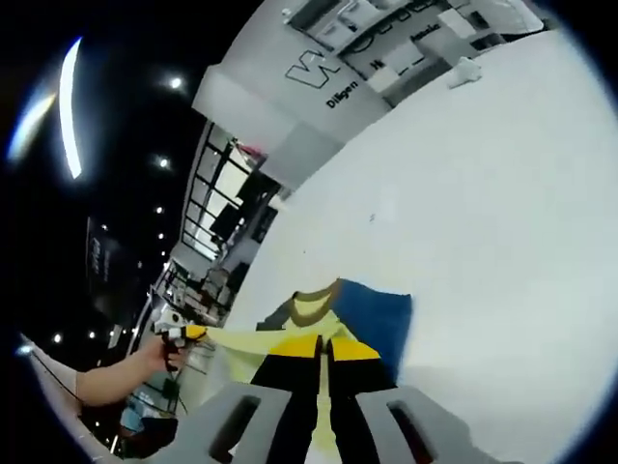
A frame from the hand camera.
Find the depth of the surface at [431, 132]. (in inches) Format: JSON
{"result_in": 13.6}
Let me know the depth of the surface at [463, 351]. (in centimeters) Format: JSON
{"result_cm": 12.1}
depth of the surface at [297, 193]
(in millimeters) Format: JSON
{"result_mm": 1010}
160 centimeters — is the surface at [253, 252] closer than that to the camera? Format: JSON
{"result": false}
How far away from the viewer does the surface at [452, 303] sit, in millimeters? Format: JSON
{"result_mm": 157}
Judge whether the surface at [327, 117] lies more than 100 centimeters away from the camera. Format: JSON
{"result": true}
